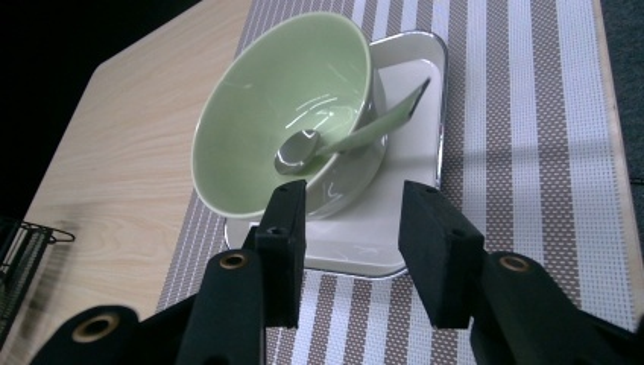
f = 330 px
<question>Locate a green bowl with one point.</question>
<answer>281,98</answer>
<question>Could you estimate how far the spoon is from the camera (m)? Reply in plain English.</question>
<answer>In this image, the depth of the spoon is roughly 0.139 metres.</answer>
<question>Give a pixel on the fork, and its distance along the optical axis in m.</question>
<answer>I don't see the fork anywhere in the frame.</answer>
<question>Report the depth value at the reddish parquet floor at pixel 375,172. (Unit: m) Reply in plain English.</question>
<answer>There isn't a reddish parquet floor in this view.</answer>
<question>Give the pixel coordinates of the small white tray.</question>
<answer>410,151</answer>
